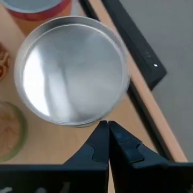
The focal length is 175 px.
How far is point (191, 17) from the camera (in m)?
1.25
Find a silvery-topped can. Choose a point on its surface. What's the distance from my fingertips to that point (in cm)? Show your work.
Where the fingertips would meet: pixel (109, 127), depth ≈ 10.9 cm
Silvery-topped can: pixel (72, 72), depth ≈ 11.1 cm
Ahead = object depth - fingertip depth = 11.1 - 10.9 = 0.2 cm
Right of the fingertips ≈ -2.3 cm
Down from the fingertips ≈ -3.4 cm
Total distance = √(ahead² + right² + down²) = √(0.2² + (-2.3)² + (-3.4)²) = 4.1 cm
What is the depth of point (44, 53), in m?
0.11
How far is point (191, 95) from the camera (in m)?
1.14
